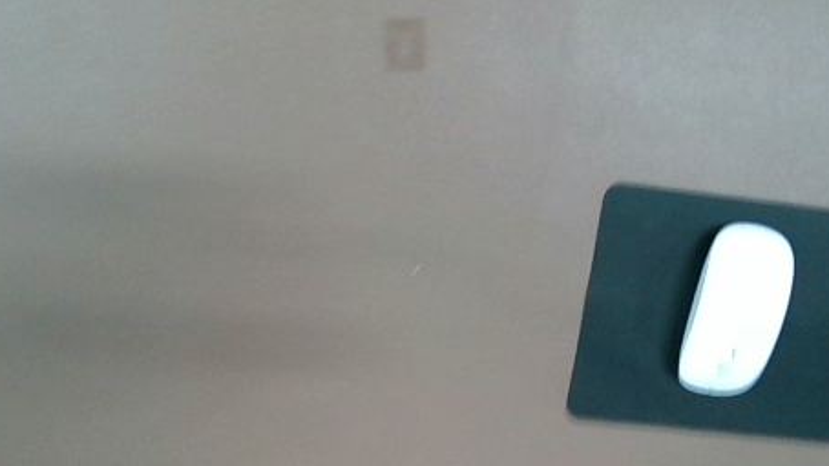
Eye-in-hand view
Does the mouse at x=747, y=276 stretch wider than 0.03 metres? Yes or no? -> yes
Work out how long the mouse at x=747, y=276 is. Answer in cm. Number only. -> 11.6
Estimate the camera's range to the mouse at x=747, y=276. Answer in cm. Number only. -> 44.2
